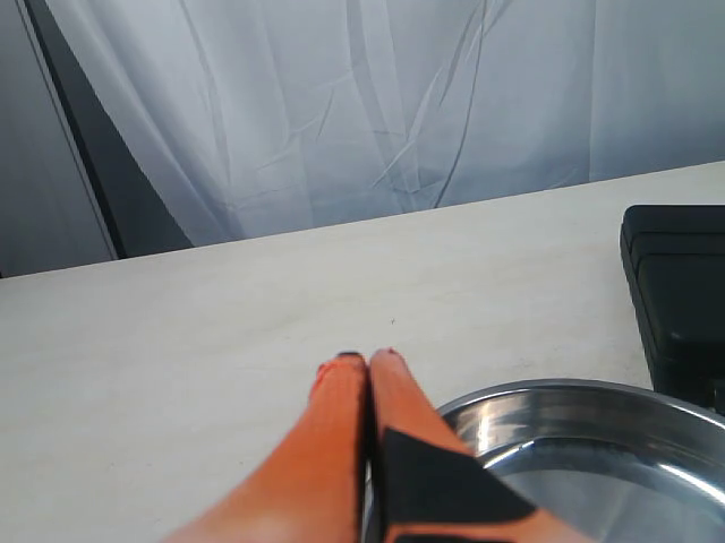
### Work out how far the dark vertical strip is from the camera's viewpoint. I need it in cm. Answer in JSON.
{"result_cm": 74.1}

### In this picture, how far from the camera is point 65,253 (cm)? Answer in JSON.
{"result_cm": 80.4}

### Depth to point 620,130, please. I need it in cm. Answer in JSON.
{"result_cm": 74.5}

